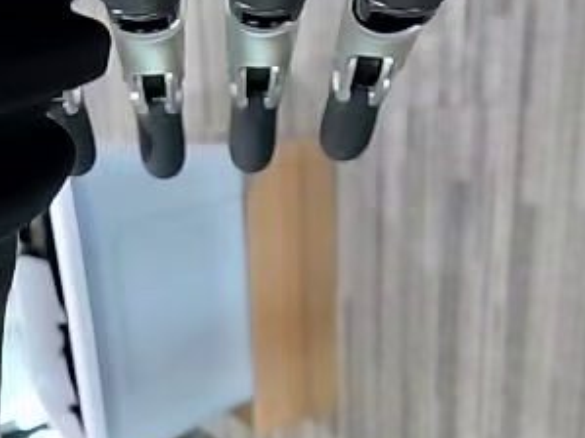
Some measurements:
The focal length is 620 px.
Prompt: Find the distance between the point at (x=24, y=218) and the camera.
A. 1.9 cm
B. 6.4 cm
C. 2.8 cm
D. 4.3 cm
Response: B. 6.4 cm

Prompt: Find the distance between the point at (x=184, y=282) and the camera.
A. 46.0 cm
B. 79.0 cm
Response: B. 79.0 cm

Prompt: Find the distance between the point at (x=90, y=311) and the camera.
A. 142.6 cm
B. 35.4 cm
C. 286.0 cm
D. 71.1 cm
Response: D. 71.1 cm

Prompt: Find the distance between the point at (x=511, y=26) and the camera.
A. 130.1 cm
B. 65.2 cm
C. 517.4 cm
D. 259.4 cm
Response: B. 65.2 cm

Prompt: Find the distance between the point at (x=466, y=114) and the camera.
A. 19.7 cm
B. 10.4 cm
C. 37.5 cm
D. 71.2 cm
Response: D. 71.2 cm

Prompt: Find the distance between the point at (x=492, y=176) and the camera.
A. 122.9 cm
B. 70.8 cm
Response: B. 70.8 cm

